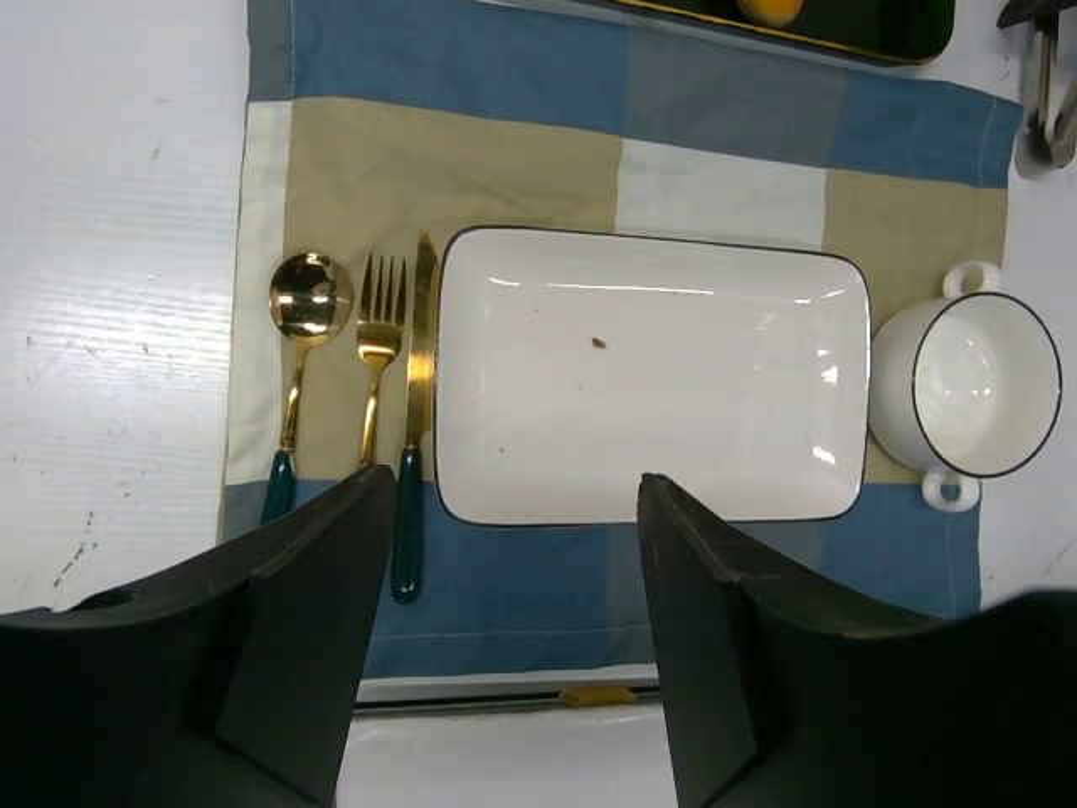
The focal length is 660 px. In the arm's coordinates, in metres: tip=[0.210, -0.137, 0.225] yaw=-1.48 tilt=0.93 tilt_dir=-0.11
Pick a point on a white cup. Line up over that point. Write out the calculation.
White cup: pixel (966, 369)
Where the gripper would land: (432, 449)
Error right in the picture ≈ 0.336 m
Error up in the picture ≈ 0.049 m
Picture right, in the arm's axes = (cos(yaw), sin(yaw)) = (cos(-1.48), sin(-1.48)) = (0.091, -0.996)
Picture up, in the arm's axes = (-sin(yaw), cos(yaw)) = (0.996, 0.091)
Move = error right · picture right + error up · picture up = 0.336 · (0.091, -0.996) + 0.049 · (0.996, 0.091) = (0.079, -0.330) m
Goal = tip + move = (0.210, -0.137) + (0.079, -0.330) = (0.289, -0.467) m
Length of the move = √(0.079² + (-0.330)²) = 0.339 m
Lined up before moving (within 0.02 m)? 0.339 ≥ 0.02, so no
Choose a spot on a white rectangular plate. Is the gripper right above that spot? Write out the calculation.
White rectangular plate: pixel (603, 361)
Where the gripper would land: (432, 449)
Error right in the picture ≈ 0.095 m
Error up in the picture ≈ 0.048 m
Picture right, in the arm's axes = (cos(yaw), sin(yaw)) = (cos(-1.48), sin(-1.48)) = (0.091, -0.996)
Picture up, in the arm's axes = (-sin(yaw), cos(yaw)) = (0.996, 0.091)
Move = error right · picture right + error up · picture up = 0.095 · (0.091, -0.996) + 0.048 · (0.996, 0.091) = (0.056, -0.090) m
Goal = tip + move = (0.210, -0.137) + (0.056, -0.090) = (0.266, -0.227) m
Length of the move = √(0.056² + (-0.090)²) = 0.106 m
Lined up (within 0.02 m)? 0.106 ≥ 0.02, so no
